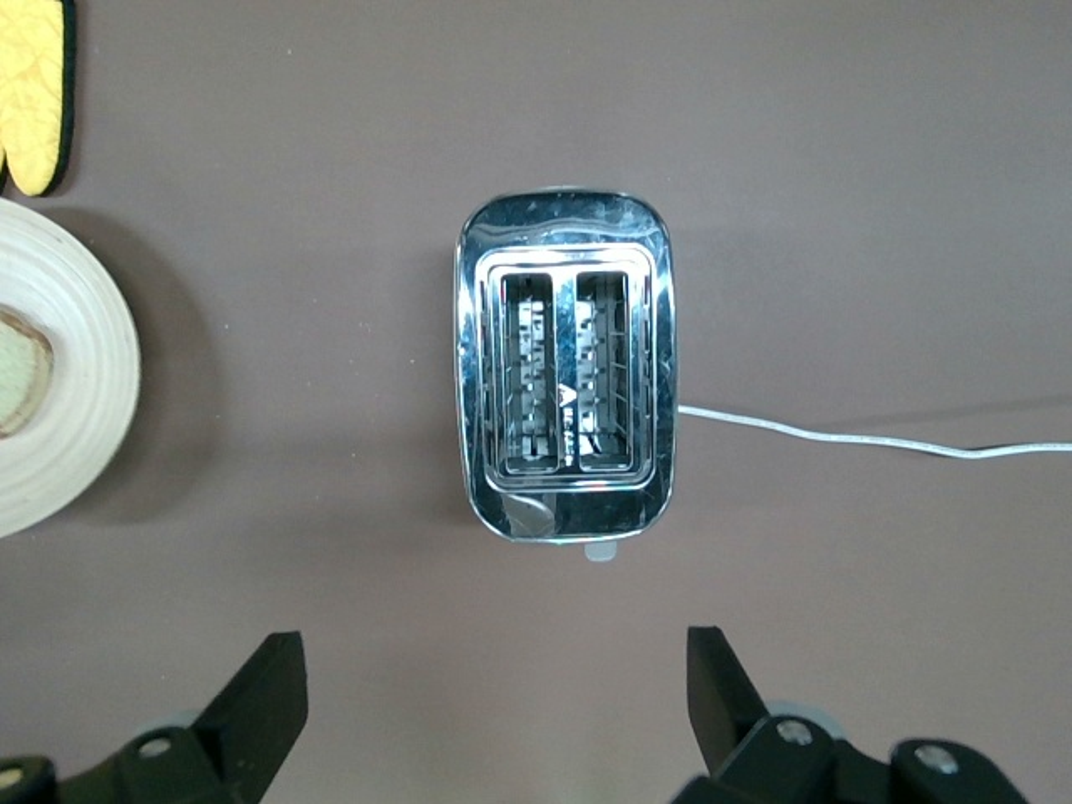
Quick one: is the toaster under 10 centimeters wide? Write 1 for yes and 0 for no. 0
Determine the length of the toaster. About 24.1 centimeters
